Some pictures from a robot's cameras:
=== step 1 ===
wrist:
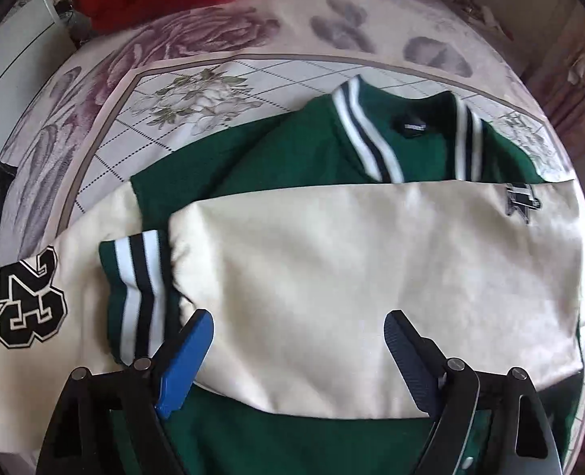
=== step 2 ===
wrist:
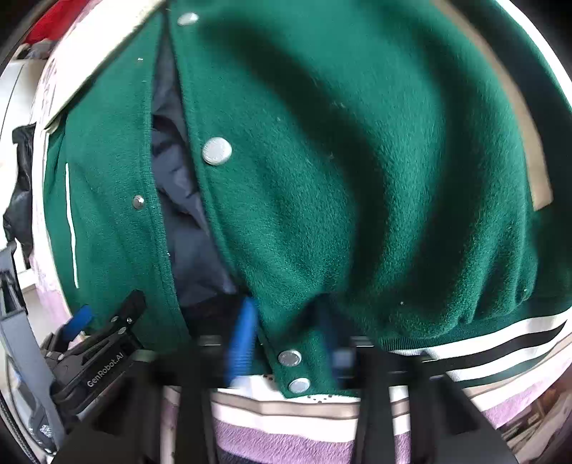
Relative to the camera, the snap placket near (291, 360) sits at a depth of 10.4 centimetres.
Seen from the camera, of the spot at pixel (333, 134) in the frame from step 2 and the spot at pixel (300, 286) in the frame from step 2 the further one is the spot at pixel (300, 286) in the frame from step 2.
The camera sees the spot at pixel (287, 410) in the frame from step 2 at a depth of 13.3 centimetres.
